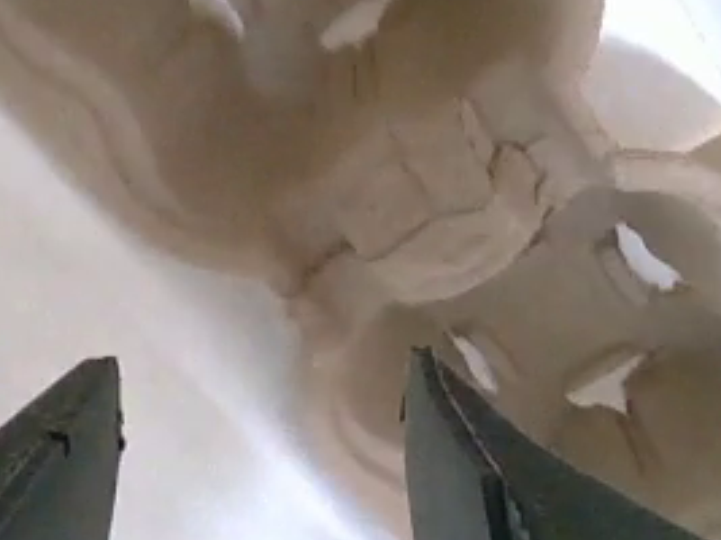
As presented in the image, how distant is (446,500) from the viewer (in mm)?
115

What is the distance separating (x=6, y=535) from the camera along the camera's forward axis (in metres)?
0.086

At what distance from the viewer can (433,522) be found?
123 mm

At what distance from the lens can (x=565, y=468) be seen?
0.346 ft
